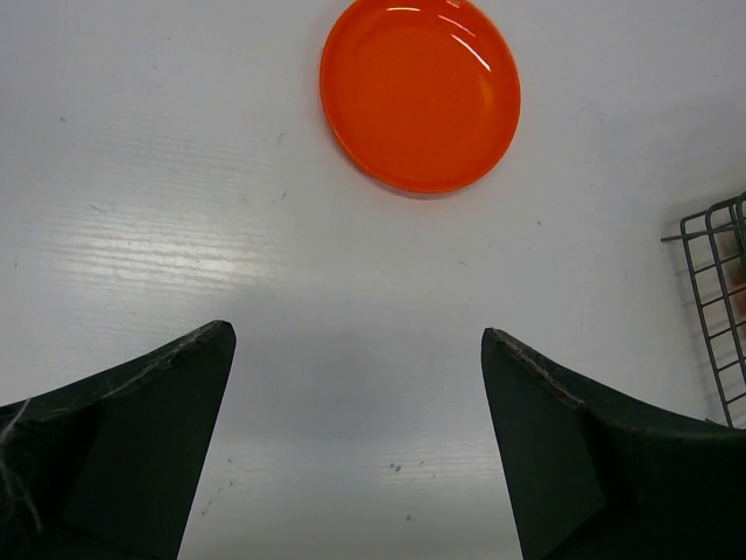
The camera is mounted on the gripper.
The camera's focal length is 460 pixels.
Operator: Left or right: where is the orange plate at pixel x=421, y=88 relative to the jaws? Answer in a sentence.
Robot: To reach the orange plate at pixel x=421, y=88, the hand has to go right.
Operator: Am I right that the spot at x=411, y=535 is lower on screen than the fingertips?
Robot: Yes.
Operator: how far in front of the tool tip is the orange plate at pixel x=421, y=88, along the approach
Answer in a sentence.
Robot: Looking down the gripper's axis, the fingertips are behind the orange plate at pixel x=421, y=88 by 9.8 in.
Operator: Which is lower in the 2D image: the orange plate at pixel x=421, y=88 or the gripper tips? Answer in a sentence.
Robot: The gripper tips are lower in the 2D image.
